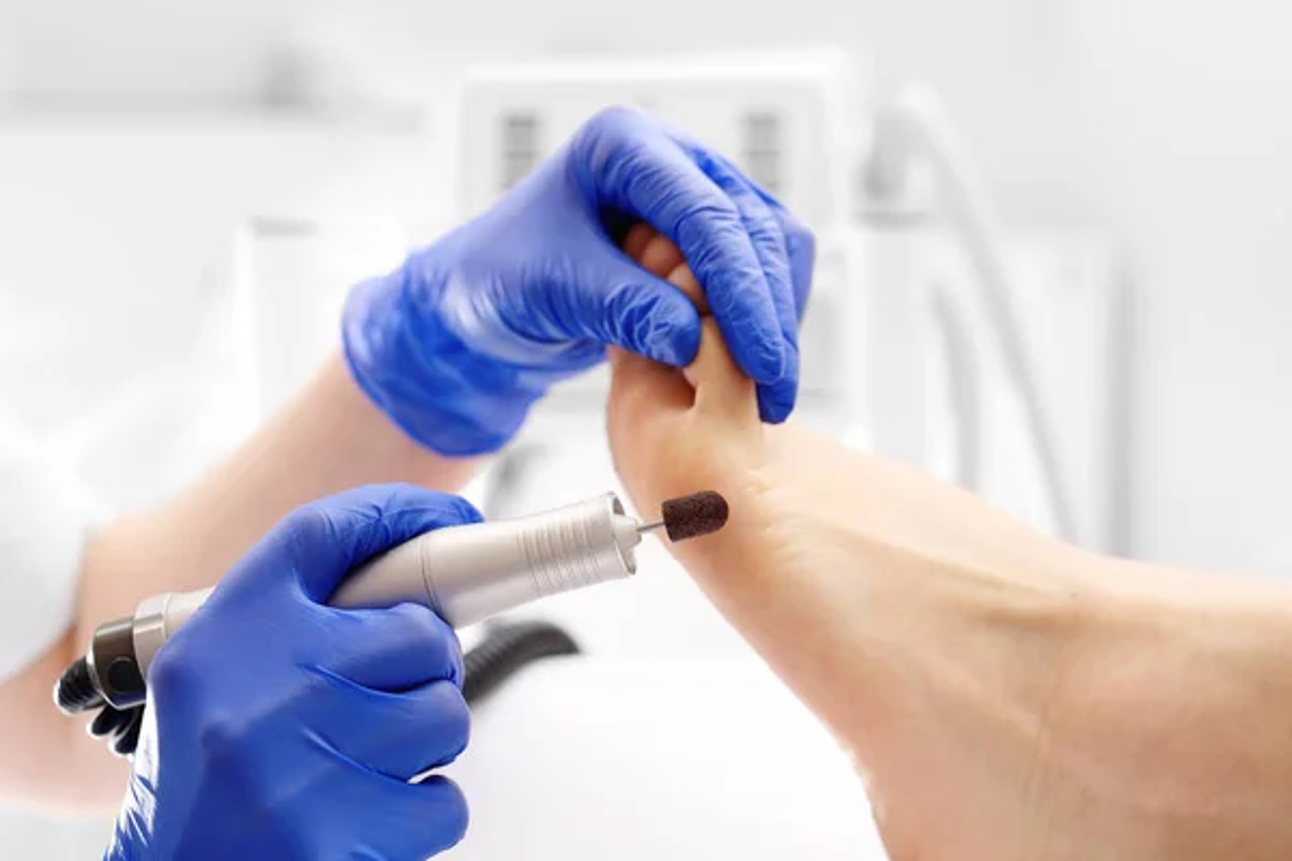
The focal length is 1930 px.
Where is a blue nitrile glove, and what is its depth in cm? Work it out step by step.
Location: (582, 285)
Edge pixels: (349, 362), (793, 220)
Size in pixels = √((793 - 349)² + (362 - 220)²) = 466 px
True size ≈ 14.8 cm
Distance = focal length × true size / size in pixels = 1930 × 14.8 / 466 = 61.3 cm
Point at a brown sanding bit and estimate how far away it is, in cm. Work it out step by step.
Location: (692, 517)
Edge pixels: (640, 530), (726, 506)
Size in pixels = √((726 - 640)² + (530 - 506)²) = 89 px
True size ≈ 2.2 cm
Distance = focal length × true size / size in pixels = 1930 × 2.2 / 89 = 47.7 cm
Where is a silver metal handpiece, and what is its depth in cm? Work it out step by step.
Location: (436, 577)
Edge pixels: (87, 659), (724, 509)
Size in pixels = √((724 - 87)² + (659 - 509)²) = 654 px
True size ≈ 16.0 cm
Distance = focal length × true size / size in pixels = 1930 × 16.0 / 654 = 47.2 cm
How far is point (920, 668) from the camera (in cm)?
53.5
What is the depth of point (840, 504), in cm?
56.9
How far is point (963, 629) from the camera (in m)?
0.548
